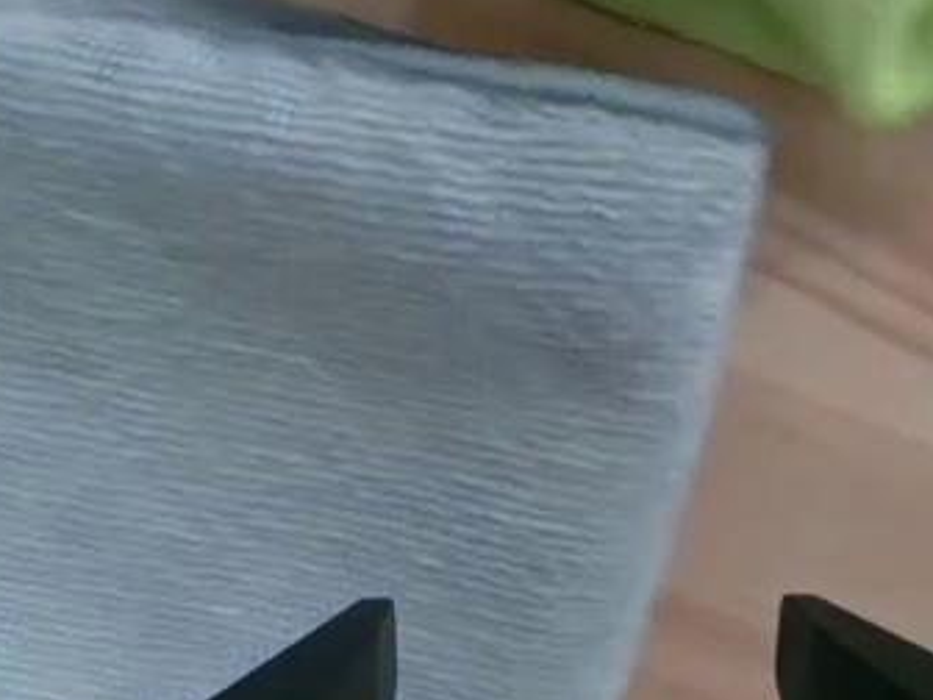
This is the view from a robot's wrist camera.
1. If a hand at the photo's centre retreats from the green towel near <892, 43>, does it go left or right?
Left.
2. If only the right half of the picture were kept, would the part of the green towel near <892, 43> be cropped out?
No.
